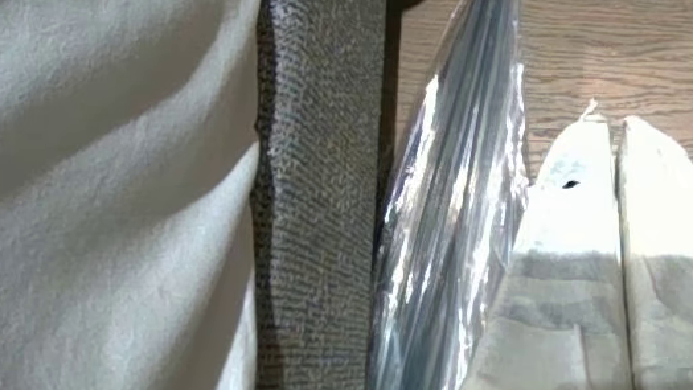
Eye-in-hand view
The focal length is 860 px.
<question>Which object lies further away from the lens, the spot at pixel (110,45) or the sofa at (318,163)?
1) the spot at pixel (110,45)
2) the sofa at (318,163)</question>
<answer>2</answer>
<question>I'd like the distance from the camera to the spot at pixel (68,382).
1) 149 mm
2) 231 mm</question>
<answer>2</answer>
<question>distance camera the spot at pixel (225,339)
1) 167 mm
2) 316 mm</question>
<answer>2</answer>
<question>How far would I have to move to get from the sofa at (318,163) to the spot at pixel (21,386) in a straight line?
1) 80 mm
2) 134 mm
3) 225 mm</question>
<answer>3</answer>
<question>Measure the spot at pixel (68,382) to the spot at pixel (618,20), straight line.
1) 1132 mm
2) 558 mm
3) 275 mm</question>
<answer>2</answer>
<question>In terms of distance from the camera, does the spot at pixel (191,159) exceed the spot at pixel (21,386)?
1) No
2) Yes</question>
<answer>2</answer>
